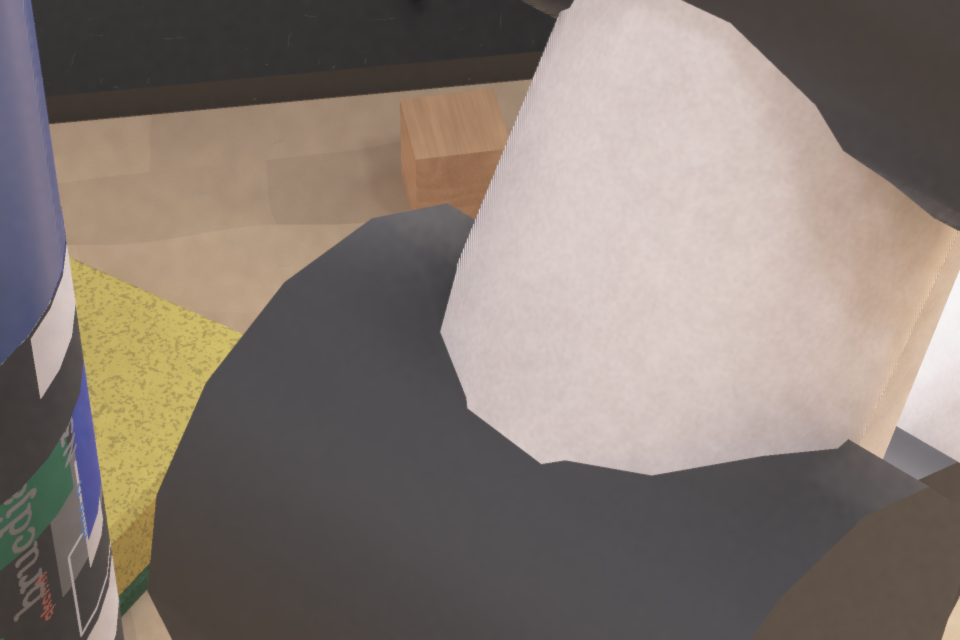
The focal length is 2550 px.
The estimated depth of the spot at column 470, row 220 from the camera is 349 millimeters.
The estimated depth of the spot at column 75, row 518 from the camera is 429 millimeters.
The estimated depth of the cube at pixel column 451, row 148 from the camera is 630 millimeters.
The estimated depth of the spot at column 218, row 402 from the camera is 327 millimeters.
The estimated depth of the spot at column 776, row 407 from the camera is 306 millimeters.
